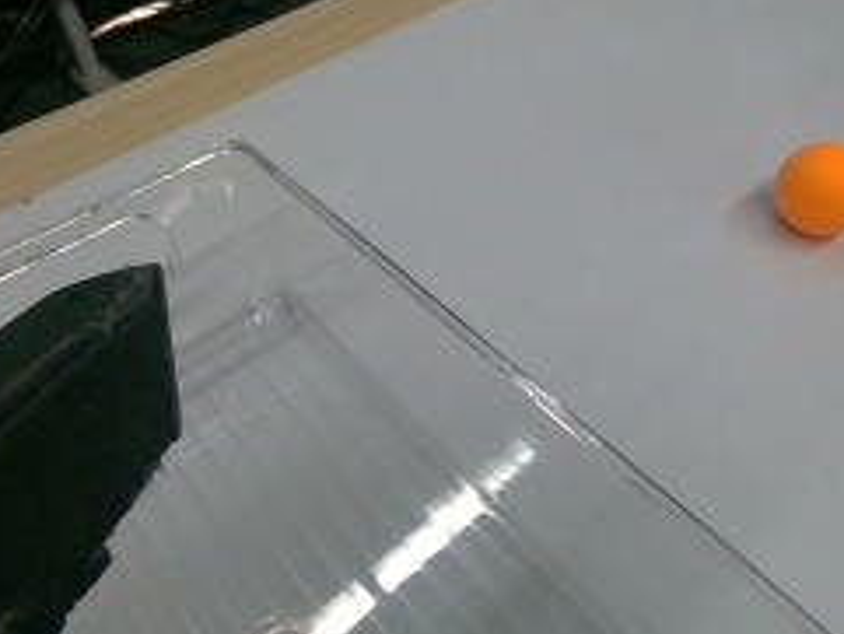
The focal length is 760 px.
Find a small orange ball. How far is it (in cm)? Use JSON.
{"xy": [828, 180], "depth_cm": 30.7}
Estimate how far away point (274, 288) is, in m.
0.309
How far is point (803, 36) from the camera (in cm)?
44.7
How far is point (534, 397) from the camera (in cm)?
27.4
